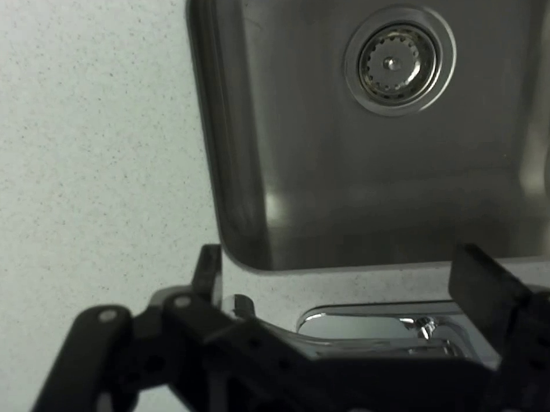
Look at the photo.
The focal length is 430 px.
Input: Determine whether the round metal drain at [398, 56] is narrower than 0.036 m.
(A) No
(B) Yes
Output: A
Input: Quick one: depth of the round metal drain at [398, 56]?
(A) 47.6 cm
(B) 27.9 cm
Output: A
